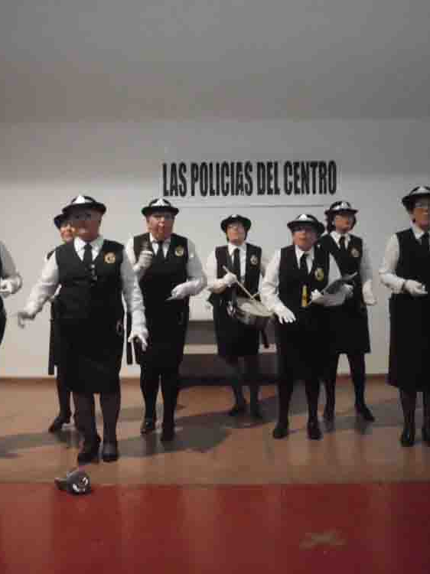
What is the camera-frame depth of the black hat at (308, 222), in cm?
397.5
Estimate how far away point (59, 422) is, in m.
4.225
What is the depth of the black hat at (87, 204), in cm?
354.0
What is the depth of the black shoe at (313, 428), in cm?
405.5
